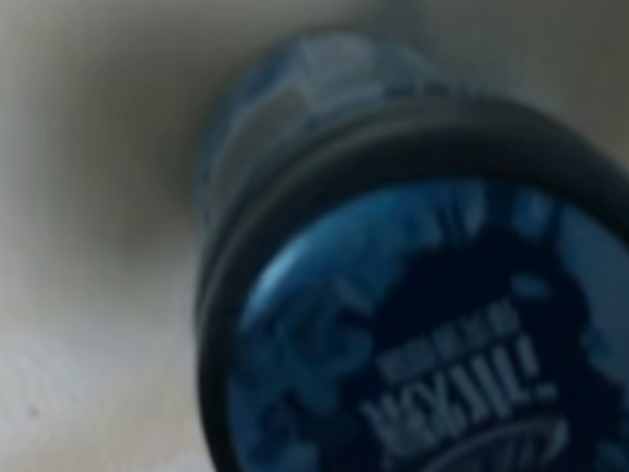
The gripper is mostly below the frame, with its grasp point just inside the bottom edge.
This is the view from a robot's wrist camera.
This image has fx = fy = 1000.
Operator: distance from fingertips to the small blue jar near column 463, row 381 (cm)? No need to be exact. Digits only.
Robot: 4
